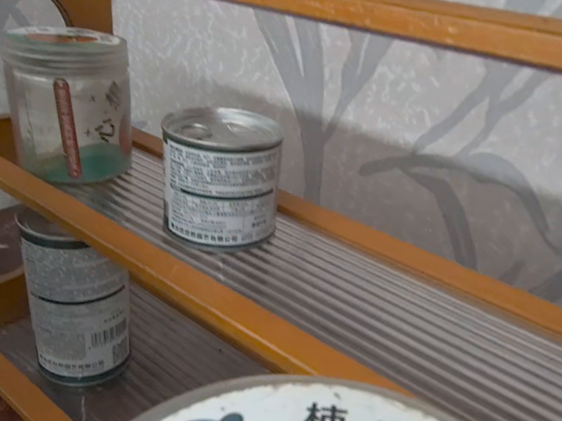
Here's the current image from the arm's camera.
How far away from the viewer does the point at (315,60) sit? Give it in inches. About 23.1 in
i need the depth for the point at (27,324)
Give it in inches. About 19.2 in
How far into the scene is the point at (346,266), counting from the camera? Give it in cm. About 32.4 cm
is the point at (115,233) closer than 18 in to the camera Yes
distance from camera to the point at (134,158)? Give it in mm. About 465 mm
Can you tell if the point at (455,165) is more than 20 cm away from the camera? Yes
